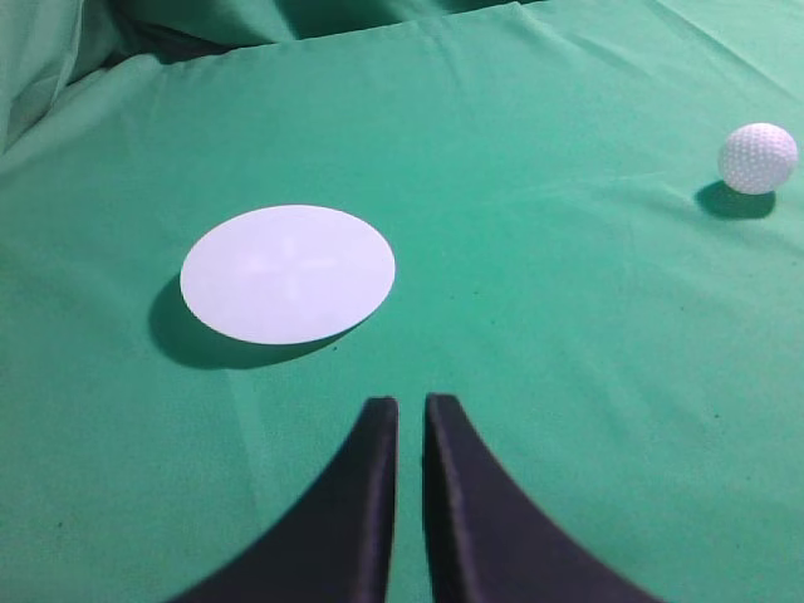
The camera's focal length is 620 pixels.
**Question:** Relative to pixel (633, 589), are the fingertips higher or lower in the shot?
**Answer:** Higher

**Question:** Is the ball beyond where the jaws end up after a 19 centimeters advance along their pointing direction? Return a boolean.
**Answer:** True

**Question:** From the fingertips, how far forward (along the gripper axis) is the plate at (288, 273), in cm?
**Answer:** 22.5

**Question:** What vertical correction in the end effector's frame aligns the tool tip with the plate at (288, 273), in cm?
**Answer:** 4.8 down

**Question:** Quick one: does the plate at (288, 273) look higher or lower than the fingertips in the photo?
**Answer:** Higher

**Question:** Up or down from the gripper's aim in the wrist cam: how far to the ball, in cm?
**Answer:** 1.2 up

